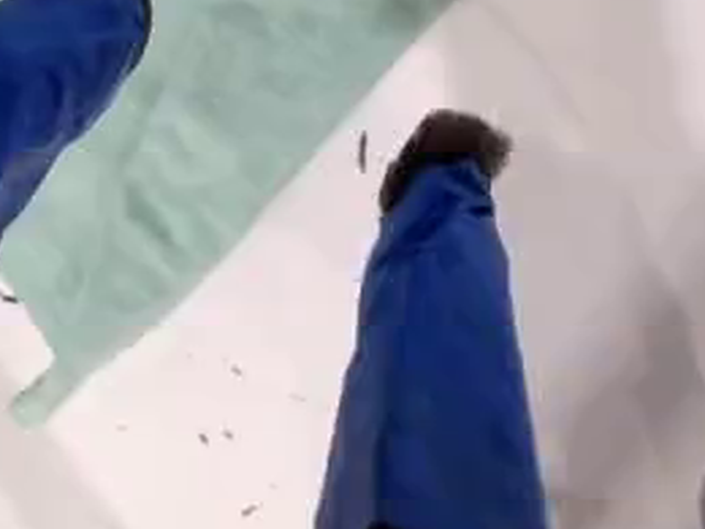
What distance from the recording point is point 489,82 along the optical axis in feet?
1.052

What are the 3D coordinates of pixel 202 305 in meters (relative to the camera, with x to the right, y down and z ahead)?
(-0.042, 0.011, 0.373)

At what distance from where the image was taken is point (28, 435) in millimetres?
410

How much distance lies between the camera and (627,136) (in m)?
0.312

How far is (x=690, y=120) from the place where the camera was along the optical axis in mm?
305

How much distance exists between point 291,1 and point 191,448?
0.460 ft

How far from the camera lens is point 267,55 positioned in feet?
1.088

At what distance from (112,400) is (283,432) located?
0.181 feet

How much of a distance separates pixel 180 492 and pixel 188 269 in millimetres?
71

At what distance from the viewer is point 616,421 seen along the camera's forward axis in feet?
1.105

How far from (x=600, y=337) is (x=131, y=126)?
0.449ft

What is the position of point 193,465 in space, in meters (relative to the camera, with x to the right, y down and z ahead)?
(-0.046, 0.059, 0.392)

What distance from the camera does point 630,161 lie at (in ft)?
1.030

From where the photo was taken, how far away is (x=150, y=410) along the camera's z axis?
391 mm

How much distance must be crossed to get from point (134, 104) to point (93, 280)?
58 millimetres

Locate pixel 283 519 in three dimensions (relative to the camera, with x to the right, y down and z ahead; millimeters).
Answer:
(-20, 74, 386)

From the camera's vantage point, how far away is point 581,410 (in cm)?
33.9

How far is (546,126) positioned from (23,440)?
195mm
